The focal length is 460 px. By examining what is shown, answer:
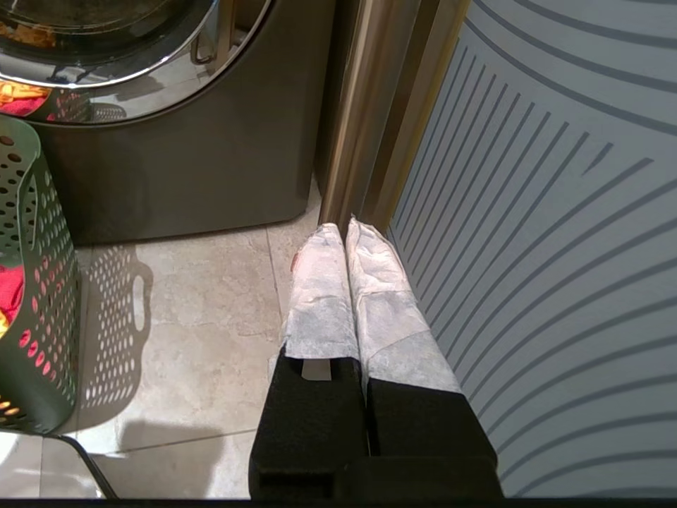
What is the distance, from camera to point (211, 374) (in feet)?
2.436

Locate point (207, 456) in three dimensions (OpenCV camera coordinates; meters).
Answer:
(-0.196, 0.302, 0.669)

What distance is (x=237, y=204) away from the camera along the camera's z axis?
84.1 centimetres

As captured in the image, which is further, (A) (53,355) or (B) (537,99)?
(A) (53,355)

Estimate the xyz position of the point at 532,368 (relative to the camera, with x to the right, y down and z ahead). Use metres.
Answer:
(0.096, 0.057, 0.232)

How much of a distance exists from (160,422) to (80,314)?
237 mm

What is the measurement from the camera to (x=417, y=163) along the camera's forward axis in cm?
33.7

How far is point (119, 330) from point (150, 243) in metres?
0.187

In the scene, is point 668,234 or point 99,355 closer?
point 668,234

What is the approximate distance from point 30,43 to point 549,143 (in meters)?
0.620

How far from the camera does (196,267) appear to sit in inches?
33.76

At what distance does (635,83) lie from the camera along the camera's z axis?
16.2cm

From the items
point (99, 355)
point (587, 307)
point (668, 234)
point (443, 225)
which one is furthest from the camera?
point (99, 355)

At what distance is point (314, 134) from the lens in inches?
30.68

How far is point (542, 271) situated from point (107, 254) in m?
0.822

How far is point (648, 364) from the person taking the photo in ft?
0.554

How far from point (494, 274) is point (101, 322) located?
717 millimetres

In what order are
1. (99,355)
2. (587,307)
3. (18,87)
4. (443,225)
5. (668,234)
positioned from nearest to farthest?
(668,234) < (587,307) < (443,225) < (18,87) < (99,355)

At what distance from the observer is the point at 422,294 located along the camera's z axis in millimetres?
348

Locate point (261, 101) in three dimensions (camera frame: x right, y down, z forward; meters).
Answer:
(-0.116, -0.228, 0.678)

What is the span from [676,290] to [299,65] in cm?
59.7

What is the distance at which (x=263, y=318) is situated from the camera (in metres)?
0.818

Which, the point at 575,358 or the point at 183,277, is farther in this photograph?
the point at 183,277
